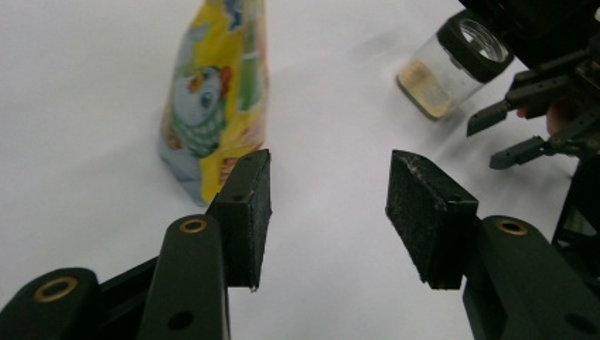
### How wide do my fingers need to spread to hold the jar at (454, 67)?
approx. 6.9 cm

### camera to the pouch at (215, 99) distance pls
approx. 16.3 cm

